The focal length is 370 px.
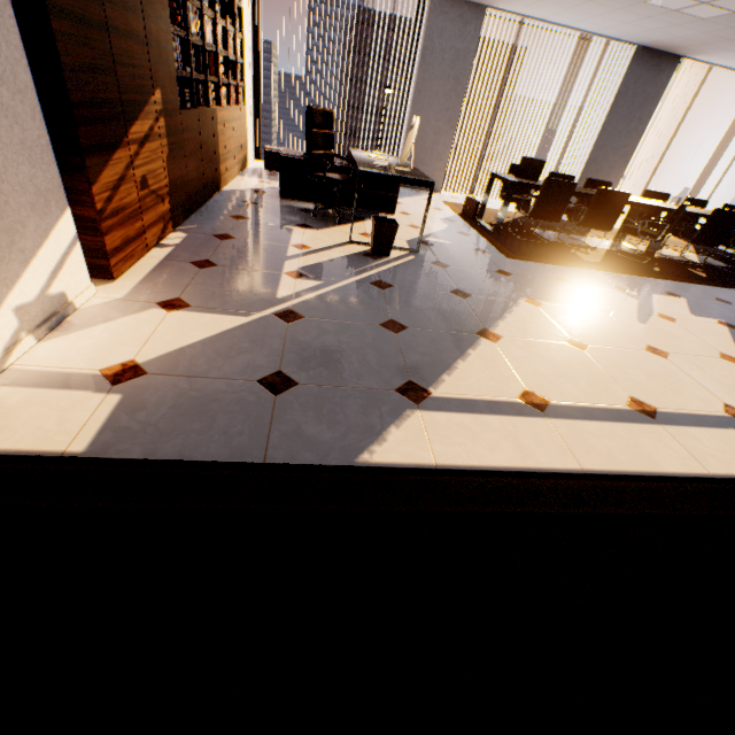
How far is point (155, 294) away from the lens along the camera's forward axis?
8.22 feet

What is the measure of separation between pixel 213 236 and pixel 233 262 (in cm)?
70

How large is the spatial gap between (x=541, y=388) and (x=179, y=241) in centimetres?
326

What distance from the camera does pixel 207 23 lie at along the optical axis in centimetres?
425

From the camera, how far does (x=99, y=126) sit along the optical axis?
2.23 m

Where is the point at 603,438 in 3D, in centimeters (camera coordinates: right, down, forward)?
(129, 39, 201)

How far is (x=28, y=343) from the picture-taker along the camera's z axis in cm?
185

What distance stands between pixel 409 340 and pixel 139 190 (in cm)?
234

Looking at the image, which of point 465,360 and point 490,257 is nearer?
point 465,360

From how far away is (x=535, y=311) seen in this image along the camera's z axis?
11.0 ft

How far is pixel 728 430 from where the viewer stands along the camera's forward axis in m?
2.28

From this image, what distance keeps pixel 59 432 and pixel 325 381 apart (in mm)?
1165

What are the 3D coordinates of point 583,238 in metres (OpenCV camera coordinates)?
(3.85, -2.29, 6.53)

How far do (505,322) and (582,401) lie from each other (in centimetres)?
100

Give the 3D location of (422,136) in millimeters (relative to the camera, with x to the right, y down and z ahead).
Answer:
(1096, -4651, 7387)

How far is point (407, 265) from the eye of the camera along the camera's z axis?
3.81 meters

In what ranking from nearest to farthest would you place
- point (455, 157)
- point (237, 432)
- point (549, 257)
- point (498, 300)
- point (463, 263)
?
point (237, 432) < point (498, 300) < point (463, 263) < point (549, 257) < point (455, 157)

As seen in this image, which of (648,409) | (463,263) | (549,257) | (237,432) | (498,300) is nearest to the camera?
(237,432)

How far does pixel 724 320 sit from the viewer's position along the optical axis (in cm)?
400

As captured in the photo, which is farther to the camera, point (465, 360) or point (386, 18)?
point (386, 18)

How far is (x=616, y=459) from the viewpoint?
6.19 ft

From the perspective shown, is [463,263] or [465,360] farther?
[463,263]

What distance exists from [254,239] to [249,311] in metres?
1.55
